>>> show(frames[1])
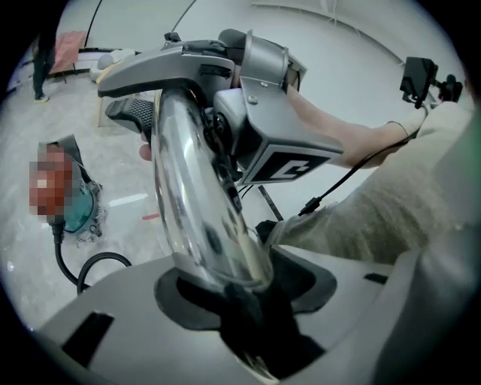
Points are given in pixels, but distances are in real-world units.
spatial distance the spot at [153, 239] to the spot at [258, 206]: 120.1 centimetres
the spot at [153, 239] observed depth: 60.9 centimetres
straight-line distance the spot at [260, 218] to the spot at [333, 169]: 103.7 centimetres
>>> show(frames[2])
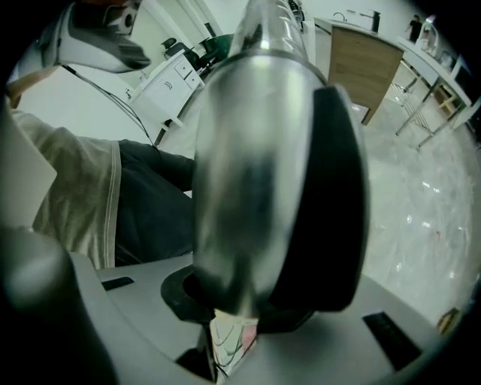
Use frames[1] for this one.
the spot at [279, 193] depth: 152.3 centimetres
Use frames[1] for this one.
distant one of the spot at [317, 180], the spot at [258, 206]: the spot at [258, 206]
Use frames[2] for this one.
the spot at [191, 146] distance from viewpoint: 122.2 centimetres
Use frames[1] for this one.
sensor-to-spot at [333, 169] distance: 105.6 centimetres
